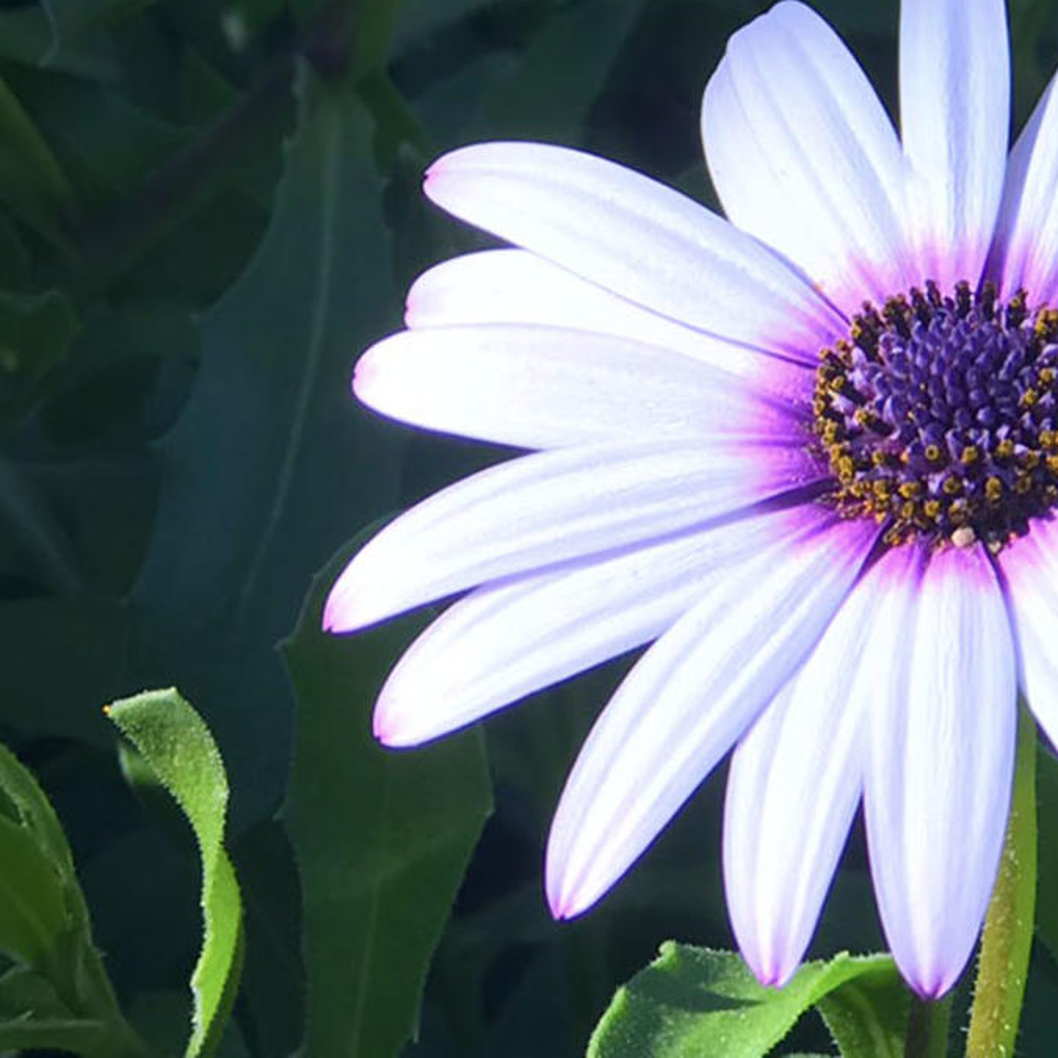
Prompt: What depth does the camera see the white petal at column 555, row 516 at? Use m.
Response: Approximately 0.183m.

Prompt: need distance the flower disc florets at column 958, row 414 to the petal with purple tip at column 939, row 756
Use m.
Response: approx 0.035m

Prompt: Please report the distance between the lens and the flower disc florets. Use m.
Response: The flower disc florets sits about 0.202m away.

Prompt: the depth at the petal with purple tip at column 939, row 756? Use m.
Response: It's roughly 0.171m from the lens.

Prompt: Next: pixel column 856, row 325 or pixel column 903, row 878, which is closer to the camera?
Response: That's pixel column 903, row 878.

Prompt: Nearer to camera: pixel column 983, row 676, or pixel column 381, row 126?
Response: pixel column 983, row 676

